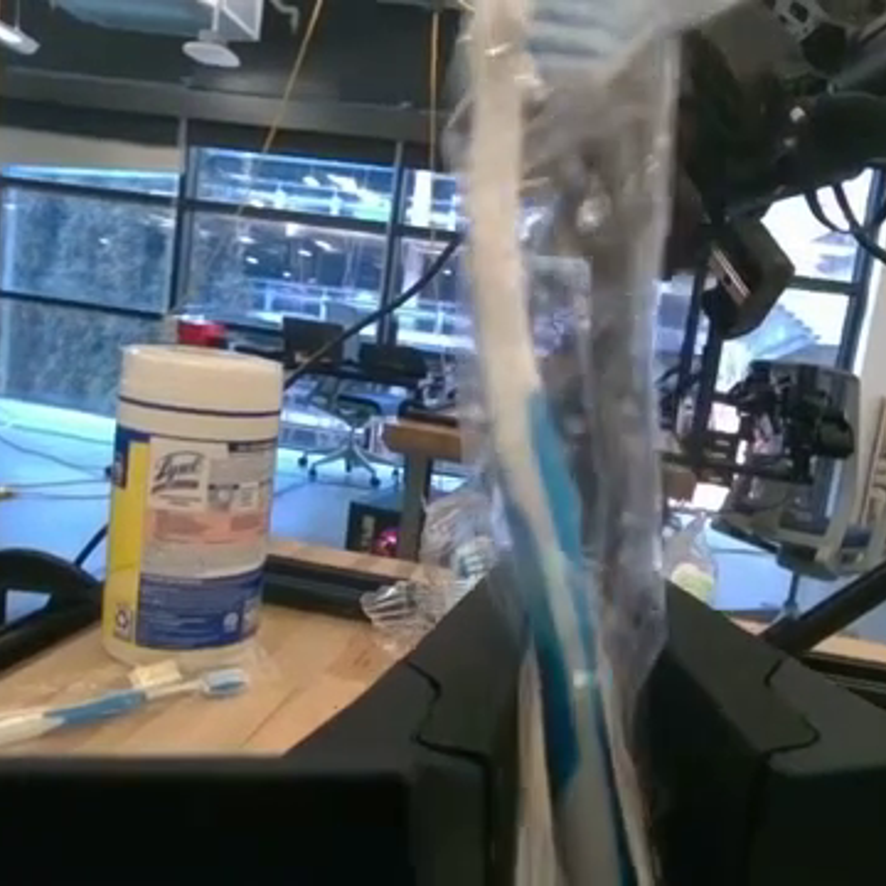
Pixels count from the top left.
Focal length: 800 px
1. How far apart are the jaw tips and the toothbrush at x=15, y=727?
44.0 cm.
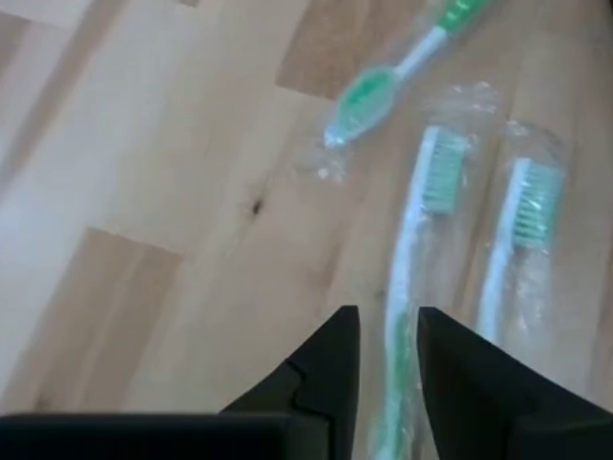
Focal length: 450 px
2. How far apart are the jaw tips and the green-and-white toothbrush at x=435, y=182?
6.7 cm.
